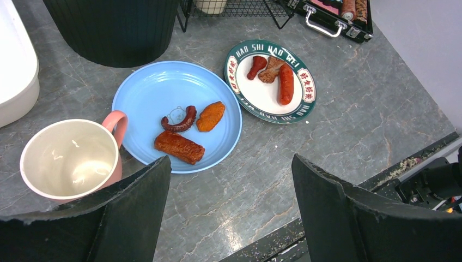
> To tow the green-rimmed plate near <305, 106> toward the nearer side edge of the picture, do you pull it right?
yes
> Someone sees this photo directly on a screen. Which half, left or right, should they look at to find the part of the blue plate near <158, 90>?
left
